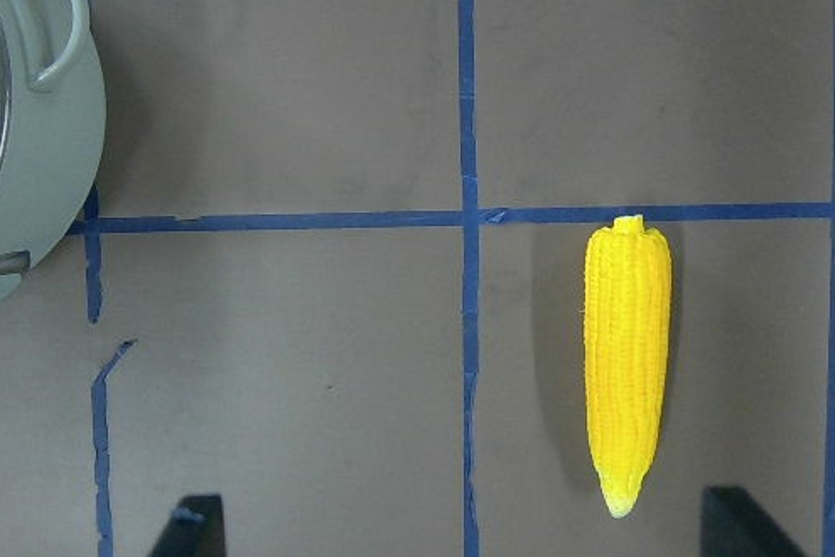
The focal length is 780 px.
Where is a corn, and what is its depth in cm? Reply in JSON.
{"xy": [626, 262], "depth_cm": 45.9}
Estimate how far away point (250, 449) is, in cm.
51.3
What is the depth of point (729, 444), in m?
0.51
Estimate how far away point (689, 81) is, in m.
0.49
